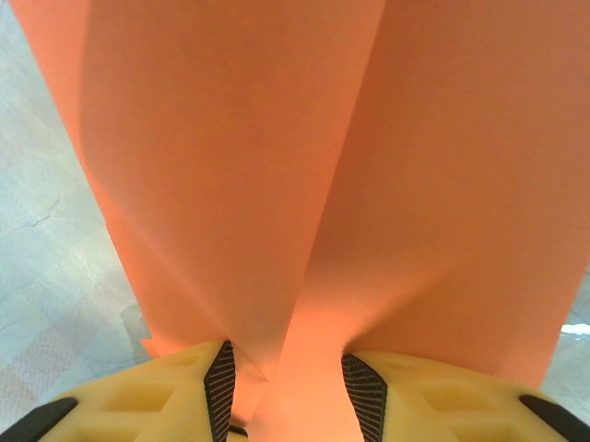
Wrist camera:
Does the camera see the point at <410, 256> from a shorter distance than the point at <60, 303>? True or false? Answer: true
Depth to the point at <343, 262>, please. [millimeters] Answer: roughly 71 millimetres
Is the point at <262, 378> located more distant from the camera compared to the point at <417, 333>? True or false? Answer: true
Determine whether the point at <365, 368> is positioned at a distance of less than 150 millimetres from the camera. True or false? Answer: true
The point at <417, 333> is how far from the point at <365, 368> (millimeters)? Answer: roughly 14 millimetres
Estimate depth: the point at <384, 284>. [millimeters] Answer: roughly 71 millimetres
